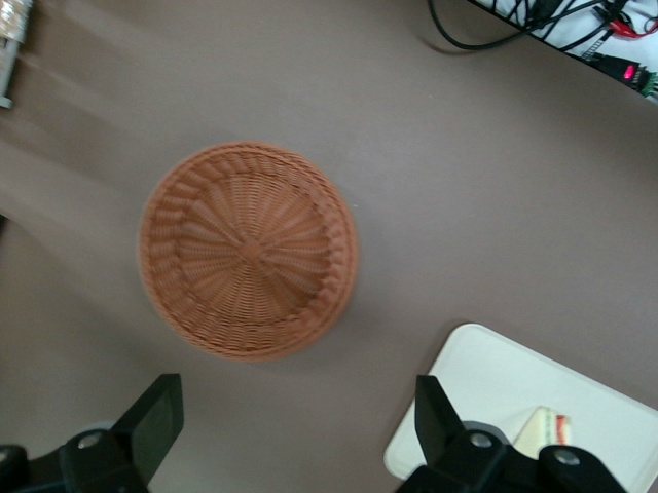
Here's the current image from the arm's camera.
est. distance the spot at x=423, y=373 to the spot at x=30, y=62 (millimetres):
722
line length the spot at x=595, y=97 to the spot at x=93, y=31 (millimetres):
705
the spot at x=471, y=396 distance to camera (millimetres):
595
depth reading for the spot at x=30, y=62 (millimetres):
563
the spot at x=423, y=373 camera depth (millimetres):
596
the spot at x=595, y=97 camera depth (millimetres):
545
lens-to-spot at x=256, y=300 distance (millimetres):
576
